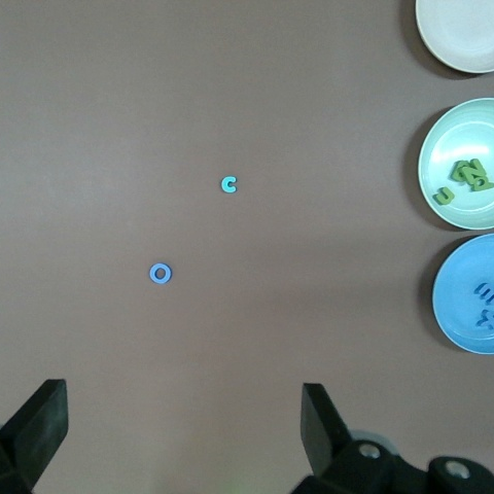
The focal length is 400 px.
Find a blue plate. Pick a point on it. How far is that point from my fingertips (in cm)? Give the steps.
Where the fingertips would meet: pixel (185, 402), depth ≈ 16.4 cm
Blue plate: pixel (485, 287), depth ≈ 64.6 cm
Ahead = object depth - fingertip depth = 64.6 - 16.4 = 48.2 cm
Right of the fingertips ≈ 46.0 cm
Down from the fingertips ≈ -0.3 cm
Distance = sqrt(ahead^2 + right^2 + down^2) = sqrt(48.2^2 + 46.0^2 + (-0.3)^2) = 66.6 cm
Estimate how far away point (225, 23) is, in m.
0.59
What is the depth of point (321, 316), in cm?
65.4
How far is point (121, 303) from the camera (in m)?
0.65
